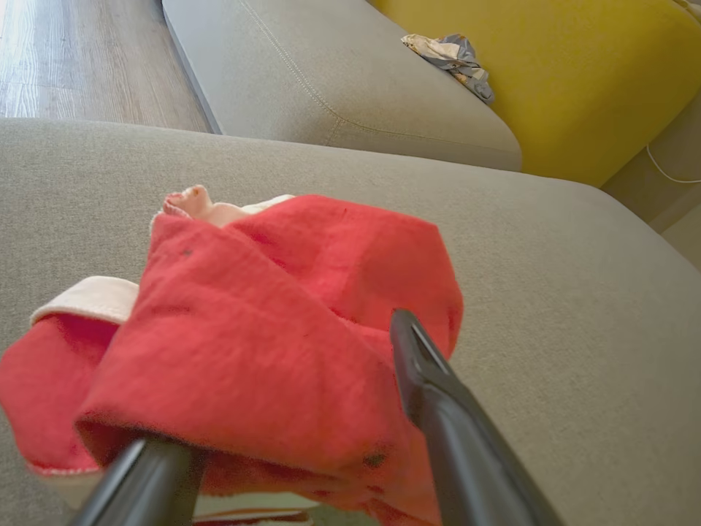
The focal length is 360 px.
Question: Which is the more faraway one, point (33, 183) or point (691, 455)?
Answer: Point (691, 455).

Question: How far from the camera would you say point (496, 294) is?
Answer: 0.296 m.

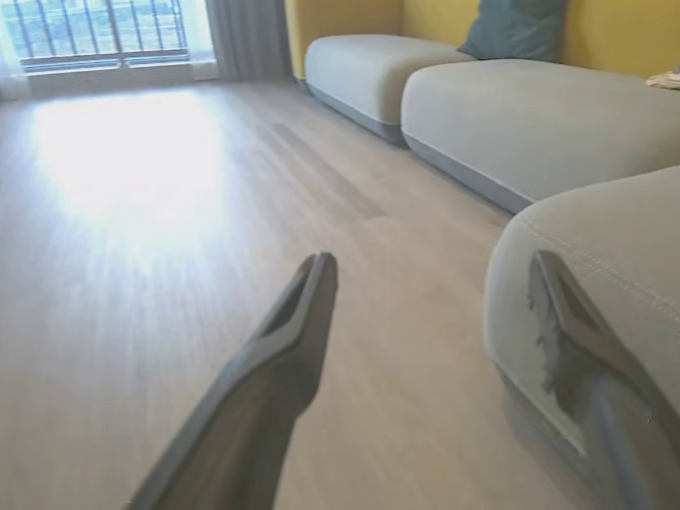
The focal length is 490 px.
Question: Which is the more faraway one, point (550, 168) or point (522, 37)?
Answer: Point (522, 37).

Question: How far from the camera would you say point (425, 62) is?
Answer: 1.781 m.

